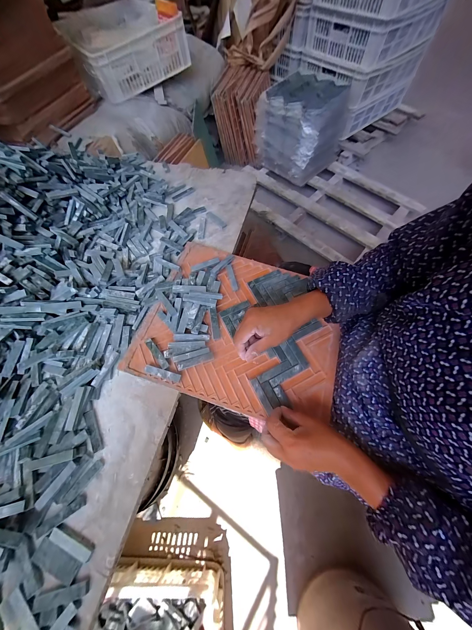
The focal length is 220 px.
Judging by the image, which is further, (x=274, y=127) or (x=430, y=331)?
(x=274, y=127)

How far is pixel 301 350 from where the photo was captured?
0.397 metres

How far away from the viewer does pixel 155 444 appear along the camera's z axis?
32.9 centimetres

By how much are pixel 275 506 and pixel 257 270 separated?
0.722 m

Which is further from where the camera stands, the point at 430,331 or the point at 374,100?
the point at 374,100

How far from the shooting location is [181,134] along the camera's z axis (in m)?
0.978

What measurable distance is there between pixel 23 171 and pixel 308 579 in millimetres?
1167

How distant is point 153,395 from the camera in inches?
14.30

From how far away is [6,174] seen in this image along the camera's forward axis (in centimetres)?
42.1

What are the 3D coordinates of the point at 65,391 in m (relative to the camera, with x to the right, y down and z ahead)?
(-0.281, 0.127, 0.356)

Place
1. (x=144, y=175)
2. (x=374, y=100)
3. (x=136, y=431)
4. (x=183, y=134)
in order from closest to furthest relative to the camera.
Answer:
(x=136, y=431)
(x=144, y=175)
(x=183, y=134)
(x=374, y=100)

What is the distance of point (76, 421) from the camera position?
336 millimetres

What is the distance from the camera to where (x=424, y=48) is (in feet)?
3.435

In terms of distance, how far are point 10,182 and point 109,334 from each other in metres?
0.363

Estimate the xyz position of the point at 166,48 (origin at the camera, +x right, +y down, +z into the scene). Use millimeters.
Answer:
(-307, -1176, 953)

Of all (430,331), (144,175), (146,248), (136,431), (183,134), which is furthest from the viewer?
(183,134)

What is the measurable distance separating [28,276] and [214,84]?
1479 millimetres

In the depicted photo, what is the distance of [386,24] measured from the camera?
33.13 inches

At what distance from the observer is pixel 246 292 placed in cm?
43.6

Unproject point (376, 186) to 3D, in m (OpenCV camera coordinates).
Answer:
(0.717, -0.656, 1.101)

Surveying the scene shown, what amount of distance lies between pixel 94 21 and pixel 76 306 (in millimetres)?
1564

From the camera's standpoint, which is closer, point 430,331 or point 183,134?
point 430,331

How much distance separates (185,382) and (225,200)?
0.440 meters
